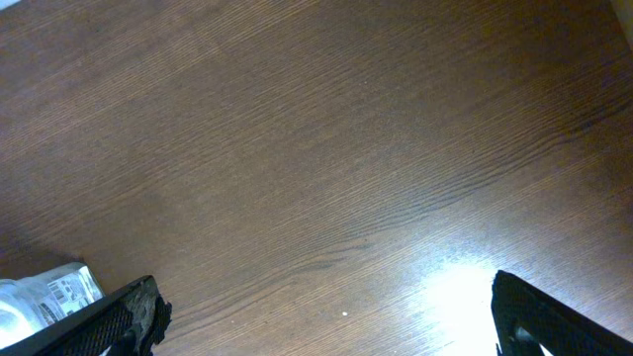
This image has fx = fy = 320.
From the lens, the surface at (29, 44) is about 14.0 in away.
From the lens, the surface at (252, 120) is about 14.3 in away.
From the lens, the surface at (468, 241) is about 14.8 in away.
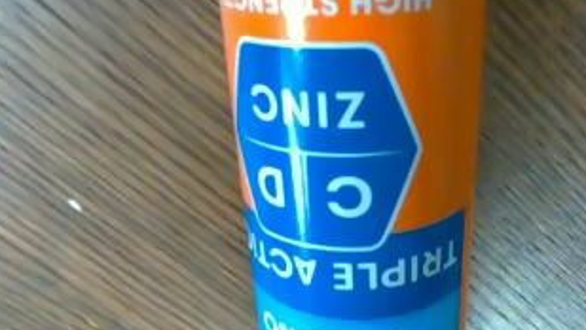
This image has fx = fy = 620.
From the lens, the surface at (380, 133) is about 2.4 in away.
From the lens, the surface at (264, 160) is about 2.6 in away.
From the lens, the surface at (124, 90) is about 3.5 in away.
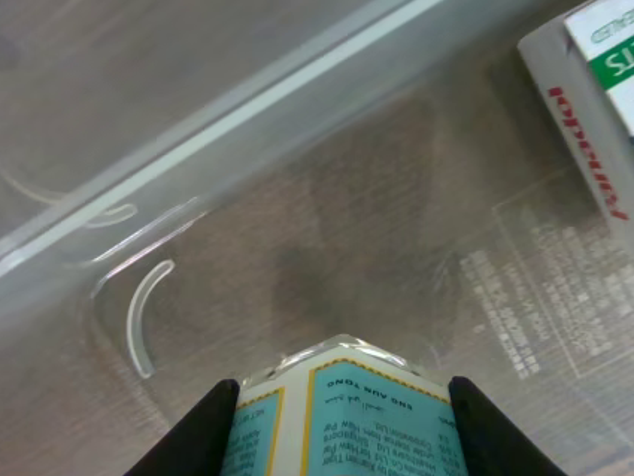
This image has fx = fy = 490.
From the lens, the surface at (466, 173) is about 4.4 in away.
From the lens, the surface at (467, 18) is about 4.2 in away.
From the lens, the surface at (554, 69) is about 3.3 in away.
